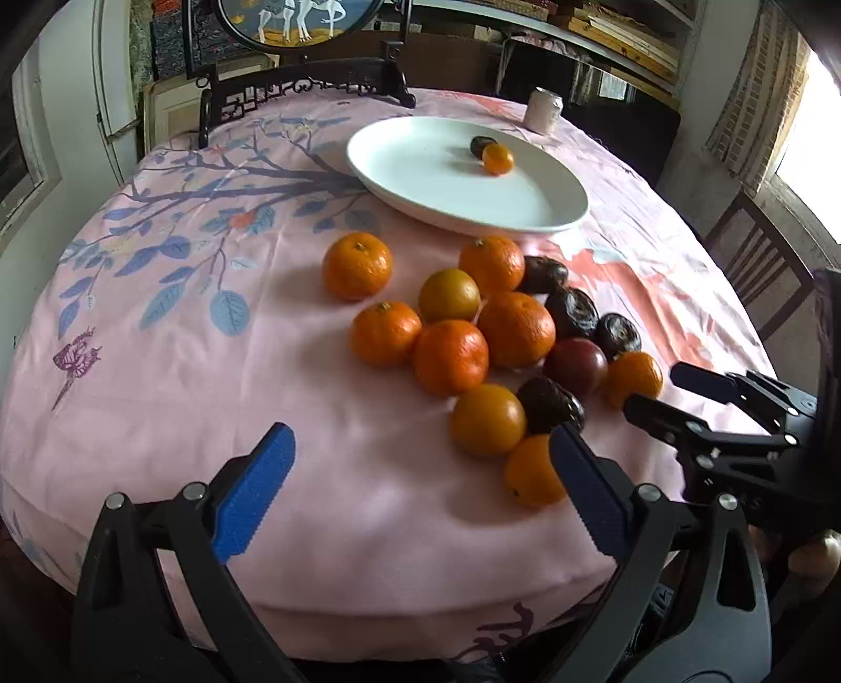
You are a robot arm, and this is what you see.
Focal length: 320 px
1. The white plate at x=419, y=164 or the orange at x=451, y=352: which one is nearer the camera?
The orange.
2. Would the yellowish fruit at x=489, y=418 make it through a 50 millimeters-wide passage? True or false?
True.
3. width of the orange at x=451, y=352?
38 millimeters.
